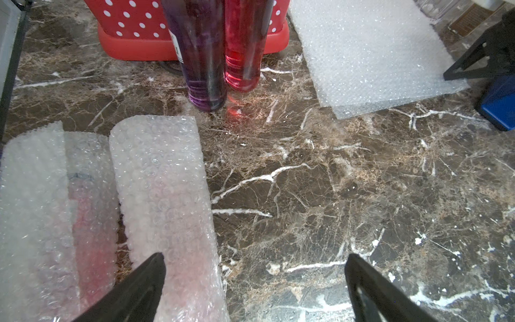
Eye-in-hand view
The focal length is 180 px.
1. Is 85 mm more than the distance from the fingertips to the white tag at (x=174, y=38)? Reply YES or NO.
NO.
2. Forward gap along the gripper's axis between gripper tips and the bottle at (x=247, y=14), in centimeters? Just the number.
16.0
